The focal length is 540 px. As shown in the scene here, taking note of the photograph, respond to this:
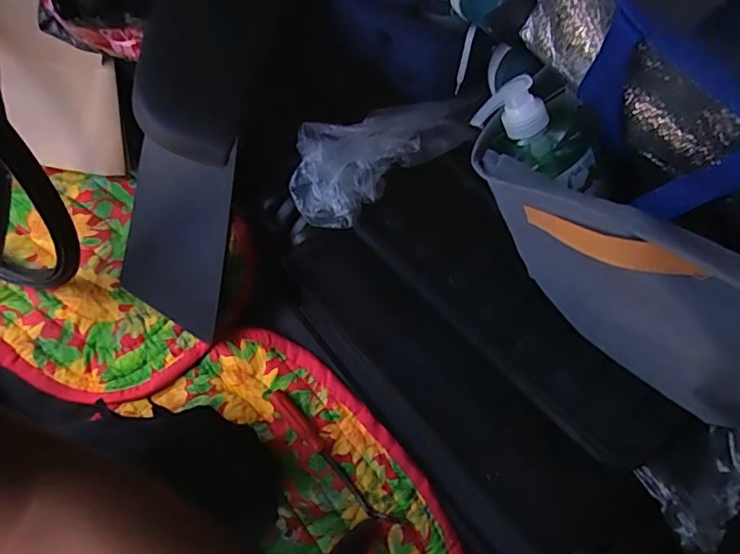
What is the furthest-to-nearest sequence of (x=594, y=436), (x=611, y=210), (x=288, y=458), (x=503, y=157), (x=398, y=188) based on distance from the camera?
(x=288, y=458) > (x=398, y=188) > (x=594, y=436) > (x=503, y=157) > (x=611, y=210)

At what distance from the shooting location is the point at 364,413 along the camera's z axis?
2.263 ft

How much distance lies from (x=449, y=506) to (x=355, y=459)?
0.125 metres

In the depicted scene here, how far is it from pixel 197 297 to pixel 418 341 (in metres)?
0.298

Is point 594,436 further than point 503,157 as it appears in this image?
Yes

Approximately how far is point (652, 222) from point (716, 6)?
24.3 centimetres

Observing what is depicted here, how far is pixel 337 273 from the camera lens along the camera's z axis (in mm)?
611

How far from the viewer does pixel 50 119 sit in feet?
2.679

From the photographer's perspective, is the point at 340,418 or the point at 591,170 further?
the point at 340,418

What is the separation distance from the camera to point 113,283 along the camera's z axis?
2.490 ft

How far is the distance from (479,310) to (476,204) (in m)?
0.114

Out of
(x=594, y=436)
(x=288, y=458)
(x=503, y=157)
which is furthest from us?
(x=288, y=458)

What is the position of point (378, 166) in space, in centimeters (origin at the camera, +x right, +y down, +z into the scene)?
(1.0, -12.3, 59.8)

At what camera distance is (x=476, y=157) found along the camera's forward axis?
0.475 meters

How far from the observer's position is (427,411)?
644mm

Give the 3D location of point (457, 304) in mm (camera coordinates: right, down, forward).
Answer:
(95, 30, 586)

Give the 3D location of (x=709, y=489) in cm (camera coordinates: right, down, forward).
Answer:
(32.3, 20.2, 51.4)

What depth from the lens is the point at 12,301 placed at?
0.758 m

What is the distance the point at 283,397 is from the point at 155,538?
1.051 feet

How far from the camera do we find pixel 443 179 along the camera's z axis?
1.895 feet

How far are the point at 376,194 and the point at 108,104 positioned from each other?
502 millimetres

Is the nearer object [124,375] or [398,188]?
[398,188]

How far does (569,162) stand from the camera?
464mm
